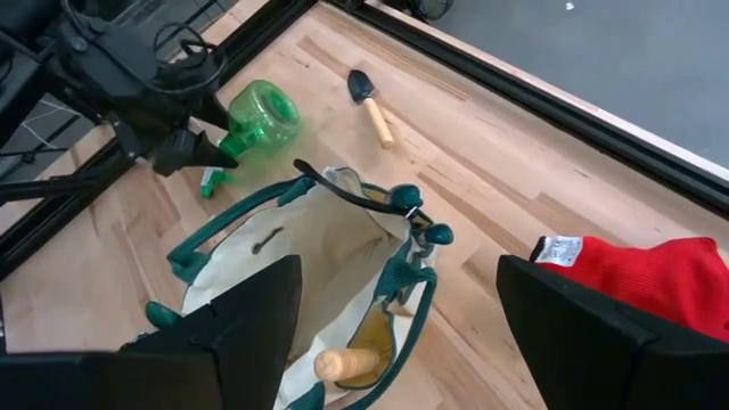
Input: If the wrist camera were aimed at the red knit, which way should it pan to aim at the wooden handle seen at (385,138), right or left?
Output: left
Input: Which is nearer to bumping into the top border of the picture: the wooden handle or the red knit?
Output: the wooden handle
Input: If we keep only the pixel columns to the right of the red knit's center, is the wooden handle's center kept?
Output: no
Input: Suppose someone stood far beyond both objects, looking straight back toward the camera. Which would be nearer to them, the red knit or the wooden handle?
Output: the wooden handle
